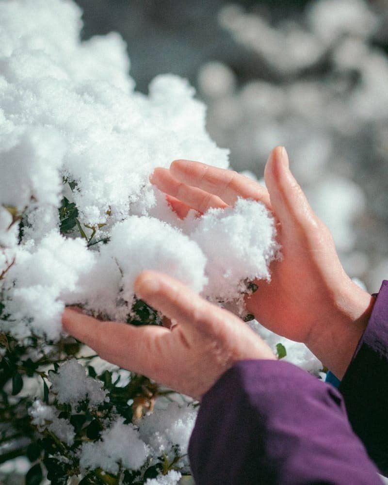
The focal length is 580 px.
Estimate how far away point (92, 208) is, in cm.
43.9
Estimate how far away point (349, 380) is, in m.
0.433
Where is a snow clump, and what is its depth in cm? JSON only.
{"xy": [115, 449], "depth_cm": 40.3}
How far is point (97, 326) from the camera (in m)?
0.385
